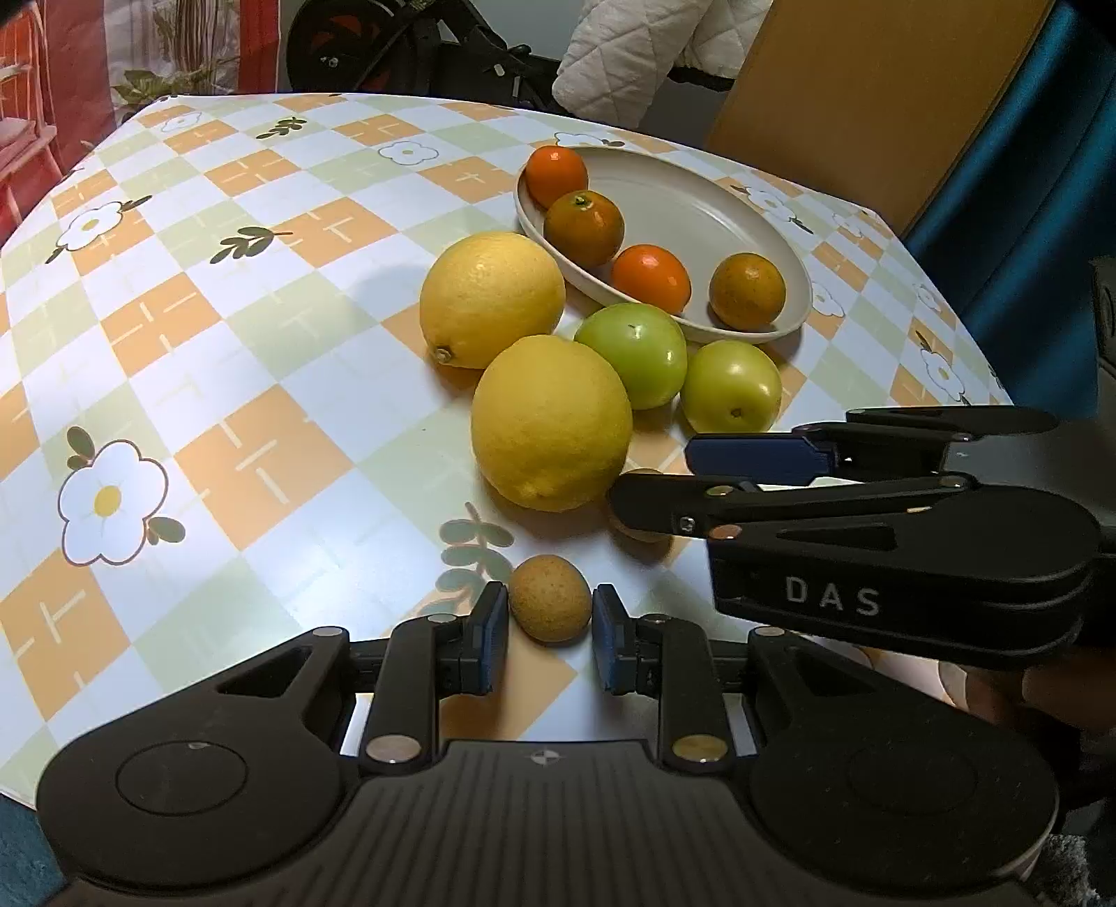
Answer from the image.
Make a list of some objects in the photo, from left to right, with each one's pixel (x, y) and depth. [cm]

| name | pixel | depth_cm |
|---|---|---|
| yellow lemon | [486, 292] | 18.5 |
| yellow lemon | [552, 421] | 15.6 |
| green round fruit | [642, 342] | 20.2 |
| white plate | [671, 206] | 33.5 |
| green round fruit | [729, 386] | 20.4 |

